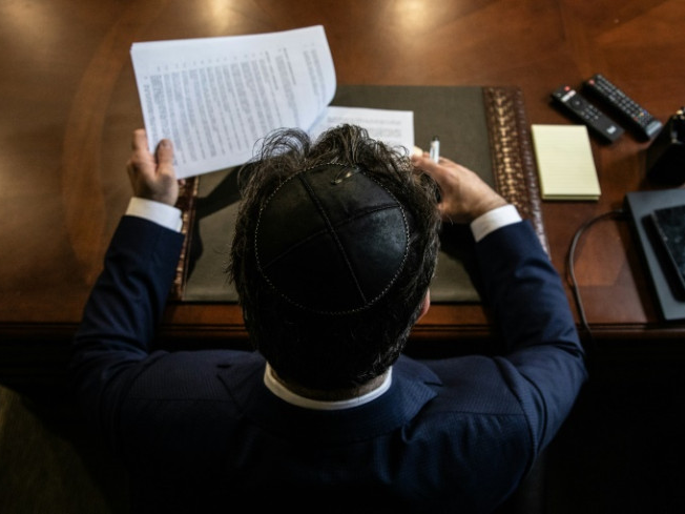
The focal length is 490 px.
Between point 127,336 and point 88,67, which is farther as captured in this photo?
point 88,67

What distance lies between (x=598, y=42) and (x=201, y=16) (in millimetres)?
841

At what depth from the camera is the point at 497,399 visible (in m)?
0.65

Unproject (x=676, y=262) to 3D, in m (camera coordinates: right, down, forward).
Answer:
(0.55, 0.01, 0.83)

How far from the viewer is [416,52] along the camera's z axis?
1.04 m

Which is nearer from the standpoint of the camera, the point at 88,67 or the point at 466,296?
the point at 466,296

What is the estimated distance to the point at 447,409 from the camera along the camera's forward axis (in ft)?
2.03

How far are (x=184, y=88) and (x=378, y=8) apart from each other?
48cm

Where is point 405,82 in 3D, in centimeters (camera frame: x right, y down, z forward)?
(13, -35, 100)

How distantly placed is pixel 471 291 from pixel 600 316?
0.70ft

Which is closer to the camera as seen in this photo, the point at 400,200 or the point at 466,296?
the point at 400,200

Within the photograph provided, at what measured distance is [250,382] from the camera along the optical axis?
0.60 m

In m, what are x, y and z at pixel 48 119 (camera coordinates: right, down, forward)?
(-0.57, -0.27, 0.94)

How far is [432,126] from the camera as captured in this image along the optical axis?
37.5 inches

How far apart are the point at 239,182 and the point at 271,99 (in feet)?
0.58

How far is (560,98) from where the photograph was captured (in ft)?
3.20

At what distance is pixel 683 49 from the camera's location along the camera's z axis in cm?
105

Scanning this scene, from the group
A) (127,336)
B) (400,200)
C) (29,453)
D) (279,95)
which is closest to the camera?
(400,200)

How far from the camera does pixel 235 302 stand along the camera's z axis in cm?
81

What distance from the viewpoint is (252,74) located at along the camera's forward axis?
921mm

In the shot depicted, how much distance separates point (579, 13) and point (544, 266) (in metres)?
0.63

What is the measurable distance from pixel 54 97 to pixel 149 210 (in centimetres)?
38

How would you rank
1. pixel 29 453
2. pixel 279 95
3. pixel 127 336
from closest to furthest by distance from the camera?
1. pixel 127 336
2. pixel 279 95
3. pixel 29 453
